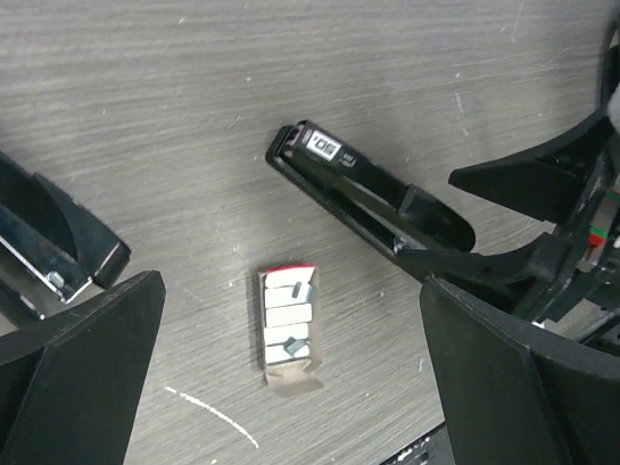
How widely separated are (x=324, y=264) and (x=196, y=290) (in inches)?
3.80

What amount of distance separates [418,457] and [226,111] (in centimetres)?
31.2

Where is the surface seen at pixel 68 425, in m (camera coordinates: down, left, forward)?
(0.038, 0.048, 0.087)

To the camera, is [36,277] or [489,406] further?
[36,277]

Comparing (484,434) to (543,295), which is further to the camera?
(543,295)

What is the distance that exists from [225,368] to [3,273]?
0.457 ft

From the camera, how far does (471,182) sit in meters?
0.33

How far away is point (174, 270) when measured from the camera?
27.0cm

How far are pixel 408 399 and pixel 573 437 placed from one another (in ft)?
1.04

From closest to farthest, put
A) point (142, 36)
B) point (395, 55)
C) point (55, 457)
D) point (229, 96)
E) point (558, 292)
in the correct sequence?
point (55, 457), point (558, 292), point (142, 36), point (229, 96), point (395, 55)

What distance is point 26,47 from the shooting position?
0.23 metres

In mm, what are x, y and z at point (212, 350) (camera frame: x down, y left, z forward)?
(75, 62, 281)

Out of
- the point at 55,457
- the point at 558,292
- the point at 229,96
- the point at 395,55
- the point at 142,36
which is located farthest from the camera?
the point at 395,55

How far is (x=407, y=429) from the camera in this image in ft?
1.20

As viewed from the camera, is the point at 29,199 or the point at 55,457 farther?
the point at 29,199

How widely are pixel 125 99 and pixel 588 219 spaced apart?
25.1cm

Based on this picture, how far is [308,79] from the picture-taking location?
12.69 inches

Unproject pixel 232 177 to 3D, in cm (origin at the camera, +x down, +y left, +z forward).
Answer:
(-3.6, 5.1, 29.1)

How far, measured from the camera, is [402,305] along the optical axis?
0.36 metres

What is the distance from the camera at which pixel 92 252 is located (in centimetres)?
22.2

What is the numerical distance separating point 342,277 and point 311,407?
96 mm

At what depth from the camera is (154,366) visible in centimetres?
26.2

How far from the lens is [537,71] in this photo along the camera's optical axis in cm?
46.8
